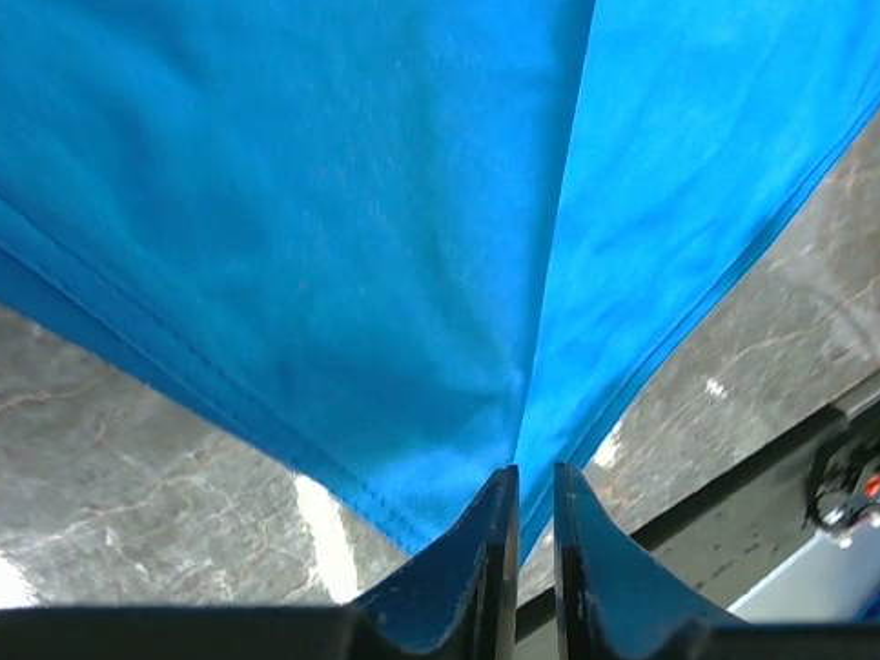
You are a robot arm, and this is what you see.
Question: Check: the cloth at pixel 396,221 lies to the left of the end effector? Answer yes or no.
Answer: Yes

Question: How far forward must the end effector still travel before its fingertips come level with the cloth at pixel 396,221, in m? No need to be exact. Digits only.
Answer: 0.05

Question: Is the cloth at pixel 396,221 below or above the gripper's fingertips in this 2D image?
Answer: Above

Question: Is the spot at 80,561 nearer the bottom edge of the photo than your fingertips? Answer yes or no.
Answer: Yes

